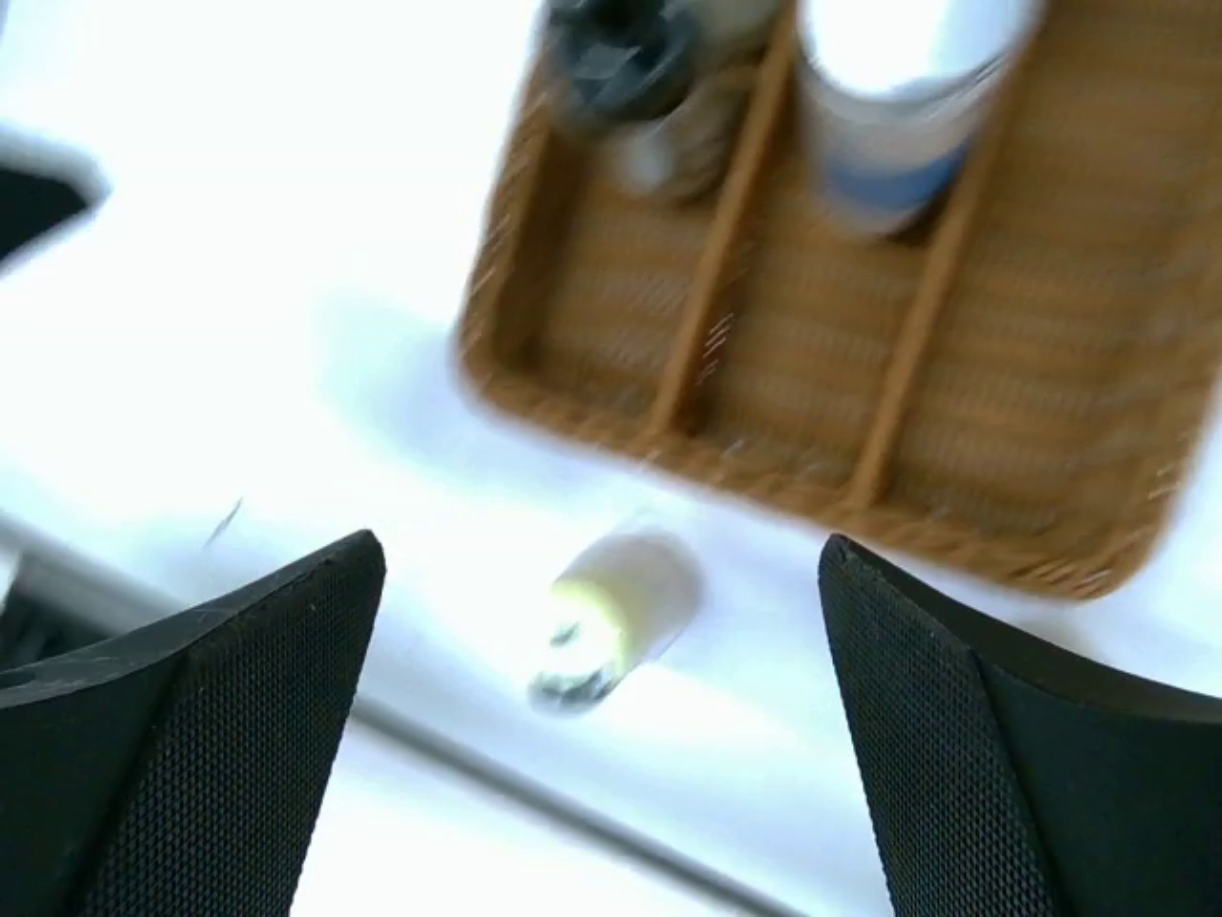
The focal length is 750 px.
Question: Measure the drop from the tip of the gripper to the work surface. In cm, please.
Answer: 22.5 cm

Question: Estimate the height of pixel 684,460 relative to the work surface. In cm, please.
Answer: 6.0 cm

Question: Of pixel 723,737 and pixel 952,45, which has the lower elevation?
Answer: Pixel 723,737

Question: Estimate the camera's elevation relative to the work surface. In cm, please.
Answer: 36.8 cm

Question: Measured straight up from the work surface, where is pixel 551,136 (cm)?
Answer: 5.2 cm

